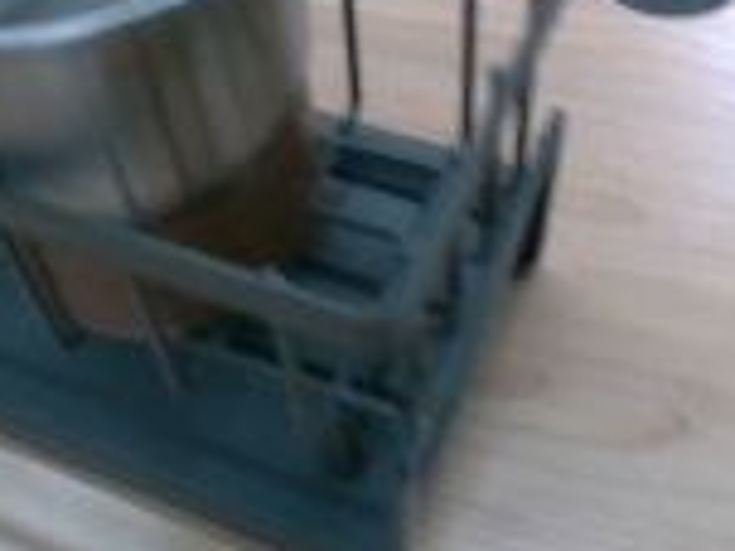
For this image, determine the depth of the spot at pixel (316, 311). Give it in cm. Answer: 15.2
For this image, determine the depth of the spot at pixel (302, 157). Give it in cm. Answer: 19.3
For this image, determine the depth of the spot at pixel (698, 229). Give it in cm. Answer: 27.6
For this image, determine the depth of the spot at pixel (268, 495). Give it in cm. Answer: 22.4
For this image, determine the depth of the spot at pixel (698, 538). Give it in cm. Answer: 22.8
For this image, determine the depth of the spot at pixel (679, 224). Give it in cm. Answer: 27.7
